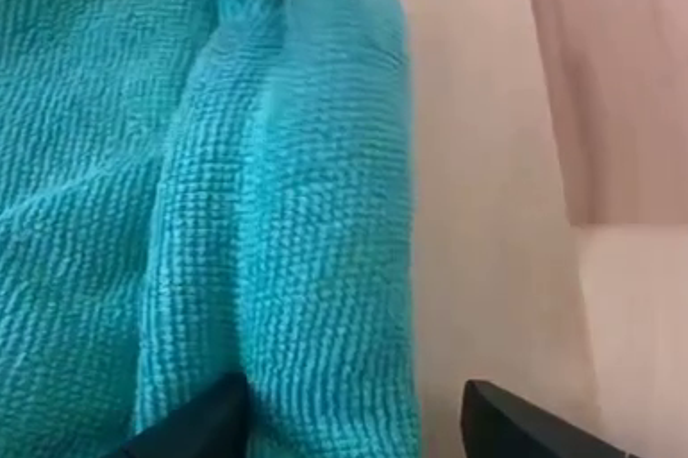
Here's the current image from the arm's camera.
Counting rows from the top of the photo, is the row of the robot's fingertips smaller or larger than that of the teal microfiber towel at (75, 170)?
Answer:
Larger.
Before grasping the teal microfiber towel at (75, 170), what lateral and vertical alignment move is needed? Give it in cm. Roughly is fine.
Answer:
6 cm to the left, 4 cm up.
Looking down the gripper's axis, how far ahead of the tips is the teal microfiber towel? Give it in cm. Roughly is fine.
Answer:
~2 cm.
